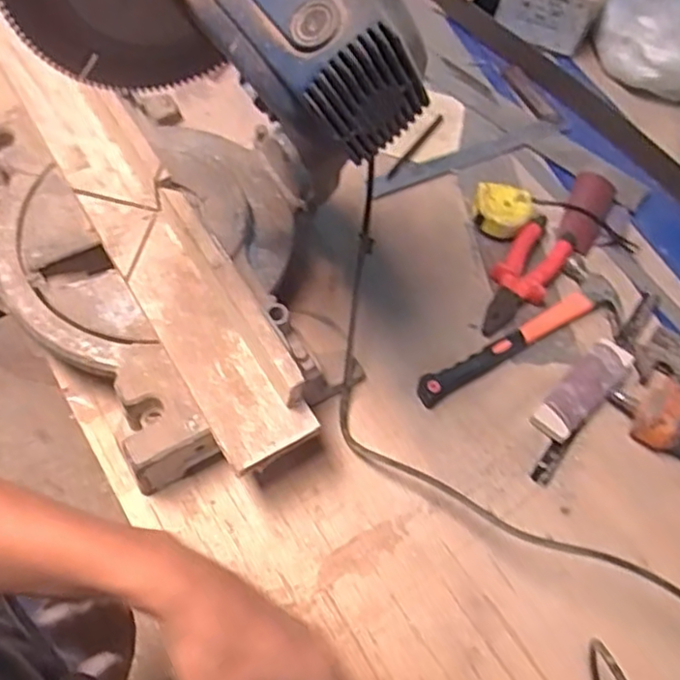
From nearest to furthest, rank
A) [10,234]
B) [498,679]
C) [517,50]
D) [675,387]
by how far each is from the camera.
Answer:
1. [498,679]
2. [10,234]
3. [675,387]
4. [517,50]

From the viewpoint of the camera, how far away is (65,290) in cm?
63.6

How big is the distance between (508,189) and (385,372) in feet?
0.913

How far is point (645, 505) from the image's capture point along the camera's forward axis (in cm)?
67.9

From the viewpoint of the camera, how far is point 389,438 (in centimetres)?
67.3

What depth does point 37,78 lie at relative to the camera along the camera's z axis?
73.4cm

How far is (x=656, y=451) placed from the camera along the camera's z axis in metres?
0.696

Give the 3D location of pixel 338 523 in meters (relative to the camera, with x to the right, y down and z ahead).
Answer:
(-0.002, 0.176, 0.629)

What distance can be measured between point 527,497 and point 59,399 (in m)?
1.184

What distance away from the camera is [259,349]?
22.46 inches

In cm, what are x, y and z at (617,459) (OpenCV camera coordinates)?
(28.5, 12.5, 69.7)

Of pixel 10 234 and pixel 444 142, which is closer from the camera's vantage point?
pixel 10 234

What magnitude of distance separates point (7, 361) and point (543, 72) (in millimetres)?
1233

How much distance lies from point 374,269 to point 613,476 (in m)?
0.332

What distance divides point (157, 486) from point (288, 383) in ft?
0.566

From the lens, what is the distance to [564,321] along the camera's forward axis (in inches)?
29.52

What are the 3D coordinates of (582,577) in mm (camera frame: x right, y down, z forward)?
(220, 217, 609)

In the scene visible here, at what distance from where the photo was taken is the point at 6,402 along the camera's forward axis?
149.4cm

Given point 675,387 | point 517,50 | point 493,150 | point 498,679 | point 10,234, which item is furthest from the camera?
point 517,50

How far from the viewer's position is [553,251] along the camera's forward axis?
2.582 ft

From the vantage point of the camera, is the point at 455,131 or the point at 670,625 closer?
the point at 670,625

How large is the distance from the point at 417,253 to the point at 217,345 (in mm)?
288
